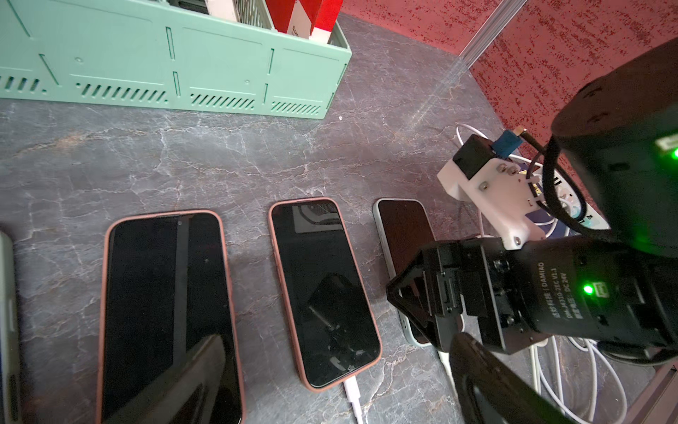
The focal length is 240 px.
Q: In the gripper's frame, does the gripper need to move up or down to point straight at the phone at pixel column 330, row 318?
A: In the gripper frame, the vertical direction toward the phone at pixel column 330, row 318 is down.
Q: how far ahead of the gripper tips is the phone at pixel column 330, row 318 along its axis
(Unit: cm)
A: For the fingertips to be even with the phone at pixel column 330, row 318, the arm must advance 8.0 cm.
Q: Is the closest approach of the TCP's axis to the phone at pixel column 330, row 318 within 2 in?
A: no
